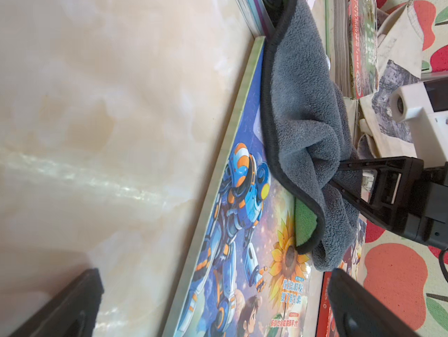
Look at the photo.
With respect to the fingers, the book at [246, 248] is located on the right.
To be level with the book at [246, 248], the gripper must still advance 59 millimeters.
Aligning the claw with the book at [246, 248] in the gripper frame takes 23 millimeters right and 52 millimeters down.
